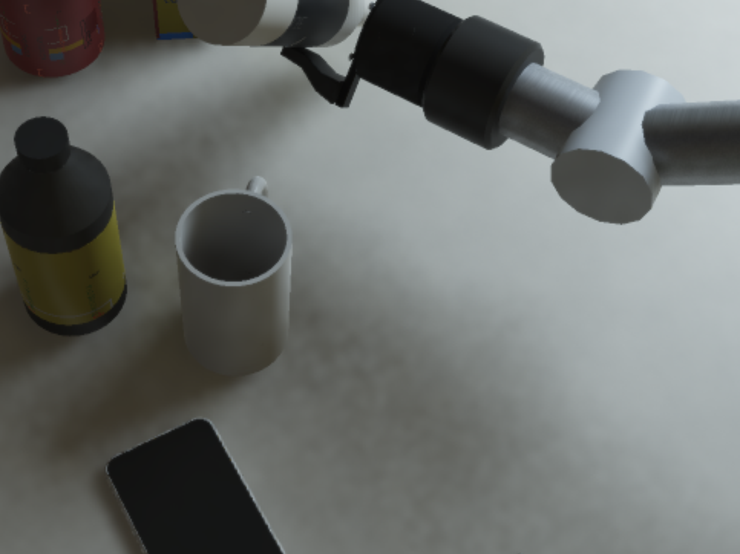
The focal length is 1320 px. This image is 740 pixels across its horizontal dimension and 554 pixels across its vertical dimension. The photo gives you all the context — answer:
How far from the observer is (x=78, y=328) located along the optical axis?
84.9 cm

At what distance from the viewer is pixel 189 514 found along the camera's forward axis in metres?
0.790

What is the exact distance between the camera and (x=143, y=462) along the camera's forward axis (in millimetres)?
805

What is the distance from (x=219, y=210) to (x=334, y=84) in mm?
116

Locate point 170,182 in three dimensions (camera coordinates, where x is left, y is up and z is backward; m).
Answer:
(0.140, 0.066, -0.927)

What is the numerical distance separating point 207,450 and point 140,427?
48mm

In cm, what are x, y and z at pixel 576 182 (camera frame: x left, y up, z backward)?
(-12.2, 5.6, -78.6)

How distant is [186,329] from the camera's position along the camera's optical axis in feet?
2.748

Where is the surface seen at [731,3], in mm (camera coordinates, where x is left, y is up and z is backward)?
(-286, 217, -1058)

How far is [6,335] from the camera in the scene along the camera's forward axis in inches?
33.60

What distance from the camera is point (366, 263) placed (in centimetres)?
90.3

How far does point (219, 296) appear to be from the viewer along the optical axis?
2.515 ft

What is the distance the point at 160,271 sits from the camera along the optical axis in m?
0.888

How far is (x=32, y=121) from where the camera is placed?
0.739m
